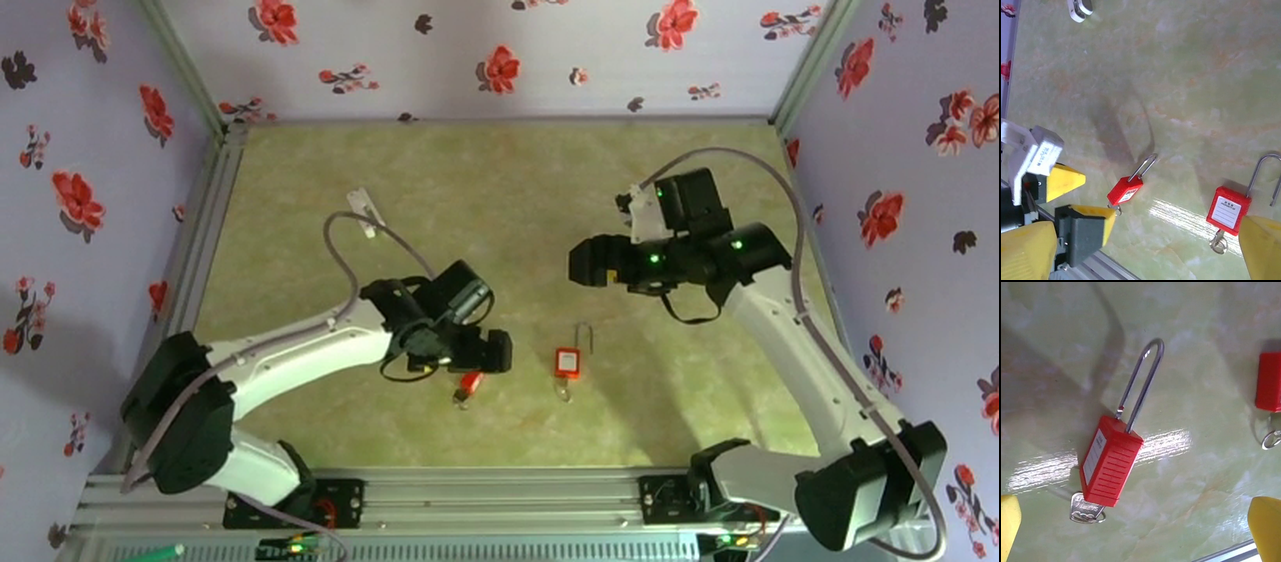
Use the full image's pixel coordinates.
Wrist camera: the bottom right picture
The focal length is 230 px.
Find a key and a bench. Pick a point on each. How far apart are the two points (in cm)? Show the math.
Key: pixel (1087, 510), depth ≈ 17.6 cm
Bench: pixel (1032, 369), depth ≈ 14.1 cm
Gap across the image ≈ 10.4 cm
Depth gap = 17.6 − 14.1 = 3.5 cm
Distance = √(gap across the image² + depth gap²) = √(10.4² + 3.5²) = 11.0 cm
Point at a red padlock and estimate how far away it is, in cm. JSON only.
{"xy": [1111, 466], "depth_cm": 13.0}
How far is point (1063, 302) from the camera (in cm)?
13.6
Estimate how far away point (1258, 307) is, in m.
0.173
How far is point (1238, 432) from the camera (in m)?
0.197
